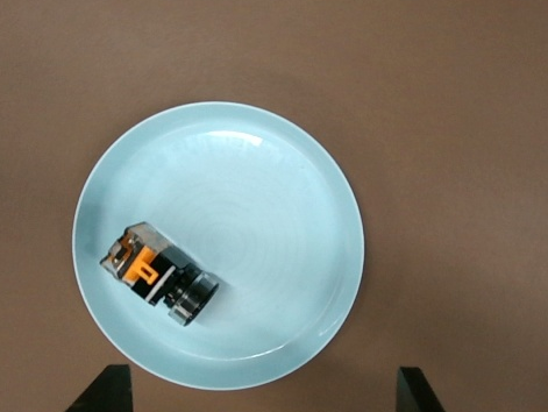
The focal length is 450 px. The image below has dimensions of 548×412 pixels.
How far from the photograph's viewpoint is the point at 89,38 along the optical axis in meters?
0.299

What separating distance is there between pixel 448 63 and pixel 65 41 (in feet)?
0.815

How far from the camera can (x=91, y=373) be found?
31.7cm

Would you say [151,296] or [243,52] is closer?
[151,296]

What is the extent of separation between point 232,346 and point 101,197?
0.430 feet

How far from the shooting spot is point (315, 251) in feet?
0.981

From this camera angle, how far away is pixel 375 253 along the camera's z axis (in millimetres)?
300

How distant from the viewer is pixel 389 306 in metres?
0.303

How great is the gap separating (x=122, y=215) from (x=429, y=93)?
217 millimetres

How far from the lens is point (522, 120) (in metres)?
0.289

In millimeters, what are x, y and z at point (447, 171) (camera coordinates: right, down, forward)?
(115, -23, 294)

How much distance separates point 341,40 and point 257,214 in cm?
12.5

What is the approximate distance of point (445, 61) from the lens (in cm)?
28.8

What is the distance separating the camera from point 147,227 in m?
0.296

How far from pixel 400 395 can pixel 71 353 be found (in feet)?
0.844

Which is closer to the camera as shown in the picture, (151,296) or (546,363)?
(151,296)

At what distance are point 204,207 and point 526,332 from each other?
23.6cm

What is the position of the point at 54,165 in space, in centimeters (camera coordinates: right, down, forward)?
(-14.7, -2.7, 30.7)

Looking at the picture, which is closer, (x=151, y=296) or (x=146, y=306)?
(x=151, y=296)

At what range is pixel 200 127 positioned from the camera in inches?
11.49

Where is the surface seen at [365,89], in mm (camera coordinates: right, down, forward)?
(60, -76, 293)
